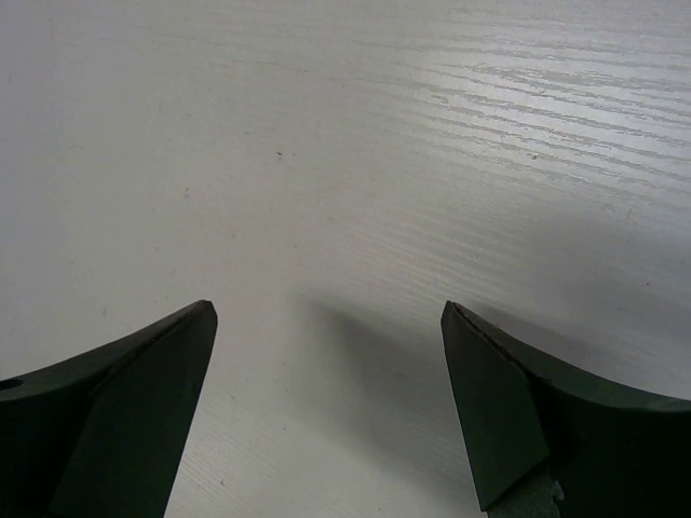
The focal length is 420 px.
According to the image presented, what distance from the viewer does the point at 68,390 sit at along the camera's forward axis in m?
0.072

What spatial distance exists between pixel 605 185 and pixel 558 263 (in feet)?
0.104

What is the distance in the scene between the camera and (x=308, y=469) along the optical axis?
0.759ft

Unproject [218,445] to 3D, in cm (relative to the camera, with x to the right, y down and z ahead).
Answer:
(-8.0, 11.3, 26.3)

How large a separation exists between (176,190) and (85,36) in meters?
0.123

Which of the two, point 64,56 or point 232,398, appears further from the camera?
point 64,56

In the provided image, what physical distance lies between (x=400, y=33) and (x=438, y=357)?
0.453 feet

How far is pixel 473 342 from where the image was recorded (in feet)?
0.381

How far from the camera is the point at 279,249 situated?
0.719ft

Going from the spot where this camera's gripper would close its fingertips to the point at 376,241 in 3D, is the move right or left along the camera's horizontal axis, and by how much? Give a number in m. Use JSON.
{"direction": "right", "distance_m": 0.020}

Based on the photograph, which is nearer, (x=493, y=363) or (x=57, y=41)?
(x=493, y=363)

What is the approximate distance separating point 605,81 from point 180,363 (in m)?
0.164

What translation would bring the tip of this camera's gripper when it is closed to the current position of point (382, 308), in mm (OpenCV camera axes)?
(23, 3, 46)

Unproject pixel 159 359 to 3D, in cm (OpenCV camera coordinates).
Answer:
(-4.7, 2.4, 10.6)

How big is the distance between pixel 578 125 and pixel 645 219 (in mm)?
40

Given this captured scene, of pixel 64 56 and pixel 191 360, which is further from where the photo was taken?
pixel 64 56

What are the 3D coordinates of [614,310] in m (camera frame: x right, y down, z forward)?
(0.097, 0.016, 0.151)

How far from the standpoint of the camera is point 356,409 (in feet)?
0.691

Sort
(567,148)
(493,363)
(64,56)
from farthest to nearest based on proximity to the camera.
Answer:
(64,56), (567,148), (493,363)

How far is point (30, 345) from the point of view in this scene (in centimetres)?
36.0

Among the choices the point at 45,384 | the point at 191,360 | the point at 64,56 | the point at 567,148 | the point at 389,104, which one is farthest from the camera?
the point at 64,56

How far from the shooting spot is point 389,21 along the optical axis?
175mm

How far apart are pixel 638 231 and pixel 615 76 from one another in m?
0.053

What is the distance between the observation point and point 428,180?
0.177 metres

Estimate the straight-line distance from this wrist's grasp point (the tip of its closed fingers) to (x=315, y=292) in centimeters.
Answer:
6.3

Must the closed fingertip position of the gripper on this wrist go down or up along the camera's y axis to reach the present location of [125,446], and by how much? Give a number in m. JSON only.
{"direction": "down", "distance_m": 0.022}

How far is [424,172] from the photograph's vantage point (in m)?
0.177
